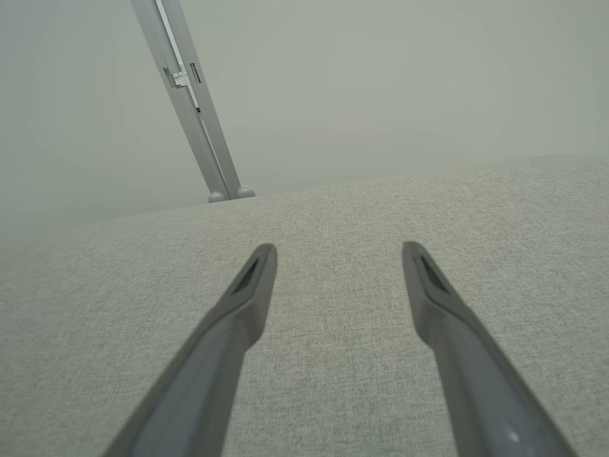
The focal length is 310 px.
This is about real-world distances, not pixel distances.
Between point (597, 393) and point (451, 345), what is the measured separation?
0.453 ft

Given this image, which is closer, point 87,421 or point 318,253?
point 87,421

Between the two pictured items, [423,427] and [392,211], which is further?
[392,211]

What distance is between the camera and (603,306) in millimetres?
174

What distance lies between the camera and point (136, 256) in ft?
1.029

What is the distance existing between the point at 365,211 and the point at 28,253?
0.382m

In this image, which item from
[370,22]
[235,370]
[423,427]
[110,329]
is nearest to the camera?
[235,370]

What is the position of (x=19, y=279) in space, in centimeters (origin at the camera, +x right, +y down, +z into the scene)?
(-28.3, 5.1, 32.0)

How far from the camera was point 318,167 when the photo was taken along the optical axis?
2.278 ft

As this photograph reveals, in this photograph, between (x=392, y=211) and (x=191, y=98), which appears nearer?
(x=392, y=211)

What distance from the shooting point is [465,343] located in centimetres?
6.9

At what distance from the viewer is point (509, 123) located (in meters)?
0.634

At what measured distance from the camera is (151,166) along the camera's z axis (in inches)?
27.59

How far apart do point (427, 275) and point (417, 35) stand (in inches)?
24.12

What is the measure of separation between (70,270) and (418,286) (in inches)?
13.68

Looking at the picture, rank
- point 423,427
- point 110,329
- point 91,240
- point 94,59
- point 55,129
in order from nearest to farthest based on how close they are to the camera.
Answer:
point 423,427
point 110,329
point 91,240
point 94,59
point 55,129

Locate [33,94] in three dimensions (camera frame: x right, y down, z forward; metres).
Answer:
(-0.524, -0.259, 0.619)

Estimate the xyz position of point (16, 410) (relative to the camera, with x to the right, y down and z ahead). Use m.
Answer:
(-0.175, 0.111, 0.193)

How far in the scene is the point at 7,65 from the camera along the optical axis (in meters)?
0.589

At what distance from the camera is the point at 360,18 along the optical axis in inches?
21.20

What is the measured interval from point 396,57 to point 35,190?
0.828 meters

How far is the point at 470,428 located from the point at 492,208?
0.266 meters

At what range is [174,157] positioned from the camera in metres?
0.691
